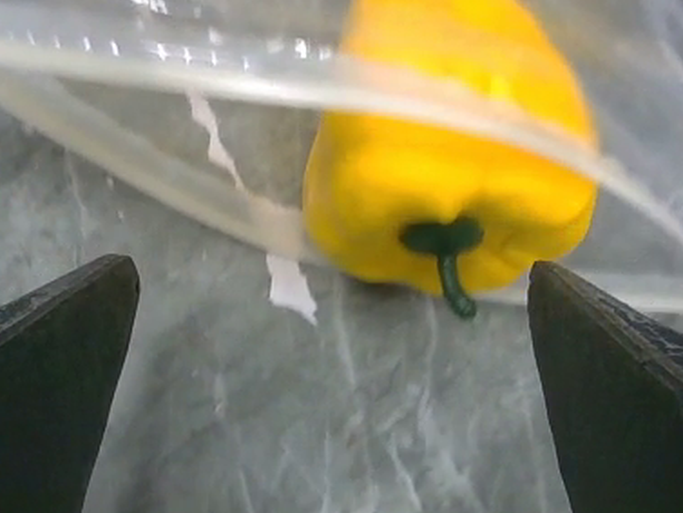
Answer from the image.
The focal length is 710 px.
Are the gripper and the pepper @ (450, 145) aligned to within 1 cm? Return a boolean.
false
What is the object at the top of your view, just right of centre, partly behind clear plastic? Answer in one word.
pepper
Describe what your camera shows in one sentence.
A yellow bell pepper with a green stem sits partly inside a clear plastic bag or container on a grey marbled surface, with two dark gripper fingers at the left and right edges.
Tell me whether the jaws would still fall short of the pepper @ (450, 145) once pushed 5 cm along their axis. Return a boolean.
false
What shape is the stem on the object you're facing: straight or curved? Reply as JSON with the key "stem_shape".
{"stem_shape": "curved"}
